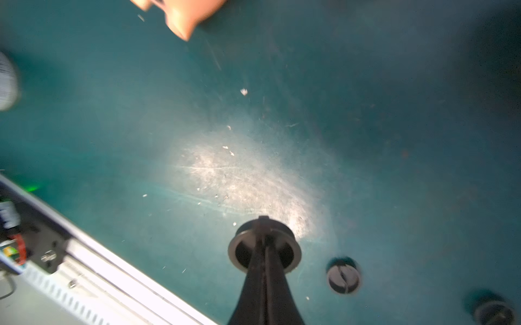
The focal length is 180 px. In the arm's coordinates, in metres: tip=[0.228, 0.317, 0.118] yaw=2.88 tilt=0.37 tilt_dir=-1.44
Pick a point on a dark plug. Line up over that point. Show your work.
Dark plug: pixel (239, 241)
Going straight down, the gripper lands at: (274, 191)
Offset right in the picture ≈ -0.012 m
Offset up in the picture ≈ 0.007 m, after correcting for the viewing angle (in raw pixels, the point is below the landing spot)
Picture right, in the arm's axes = (cos(yaw), sin(yaw)) = (cos(2.88), sin(2.88)) = (-0.966, 0.259)
Picture up, in the arm's axes = (-sin(yaw), cos(yaw)) = (-0.259, -0.966)
Move = offset right × picture right + offset up × picture up = -0.012 × (-0.966, 0.259) + 0.007 × (-0.259, -0.966) = (0.010, -0.010) m
New position = tip + move = (0.228, 0.317) + (0.010, -0.010) = (0.238, 0.307) m
Distance to move = √(0.010² + (-0.010)²) = 0.014 m
Lined up to begin with (within 0.02 m)? 0.014 < 0.02, so yes
